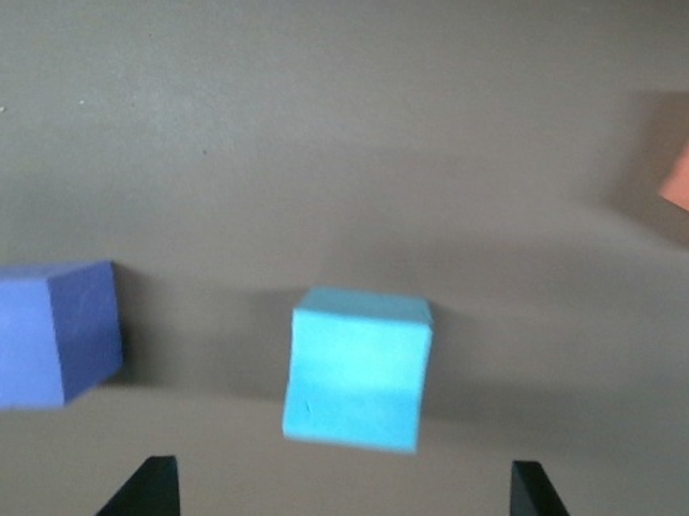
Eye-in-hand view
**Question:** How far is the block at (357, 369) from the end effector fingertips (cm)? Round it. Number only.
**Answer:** 9

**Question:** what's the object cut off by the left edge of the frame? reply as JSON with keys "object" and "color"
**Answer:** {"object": "block", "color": "blue"}

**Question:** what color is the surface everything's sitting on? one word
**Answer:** Gray

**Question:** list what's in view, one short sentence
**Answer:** A purplish-blue block, a light blue block, part of an orange-pink object, and two dark gripper tips on a plain surface.

